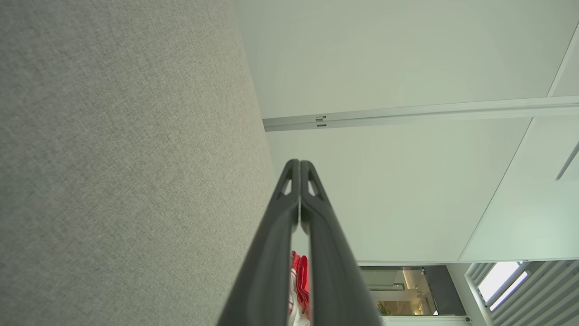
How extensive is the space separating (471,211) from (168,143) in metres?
1.20

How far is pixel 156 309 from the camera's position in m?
0.16

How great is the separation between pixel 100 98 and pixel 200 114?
9.1 cm

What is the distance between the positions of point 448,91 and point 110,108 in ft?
2.74

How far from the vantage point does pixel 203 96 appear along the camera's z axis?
0.21 m

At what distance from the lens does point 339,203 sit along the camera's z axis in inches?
39.58

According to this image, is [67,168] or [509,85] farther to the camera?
[509,85]

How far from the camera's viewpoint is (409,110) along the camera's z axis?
2.363 feet

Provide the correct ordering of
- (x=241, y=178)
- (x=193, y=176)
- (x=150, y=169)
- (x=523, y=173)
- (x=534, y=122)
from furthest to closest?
(x=523, y=173)
(x=534, y=122)
(x=241, y=178)
(x=193, y=176)
(x=150, y=169)

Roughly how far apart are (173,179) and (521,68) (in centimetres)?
94.3

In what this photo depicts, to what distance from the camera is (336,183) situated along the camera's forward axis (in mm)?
940

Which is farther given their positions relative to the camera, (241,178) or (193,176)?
(241,178)

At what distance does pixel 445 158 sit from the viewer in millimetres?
804

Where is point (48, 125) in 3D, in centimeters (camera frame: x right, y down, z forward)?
(-11.5, -1.5, 9.8)

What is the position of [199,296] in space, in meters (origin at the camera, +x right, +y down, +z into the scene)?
(-0.086, 0.135, 0.206)

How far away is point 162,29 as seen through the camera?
0.535 ft

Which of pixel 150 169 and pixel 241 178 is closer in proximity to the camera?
pixel 150 169

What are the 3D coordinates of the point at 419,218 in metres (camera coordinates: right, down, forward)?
(0.590, 0.285, 0.989)

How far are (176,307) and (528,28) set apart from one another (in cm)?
95.9

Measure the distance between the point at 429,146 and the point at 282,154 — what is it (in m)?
0.54

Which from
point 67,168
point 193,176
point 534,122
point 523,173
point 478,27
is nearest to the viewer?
point 67,168

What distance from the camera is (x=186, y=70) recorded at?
0.625 ft

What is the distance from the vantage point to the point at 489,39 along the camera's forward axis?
0.59 meters
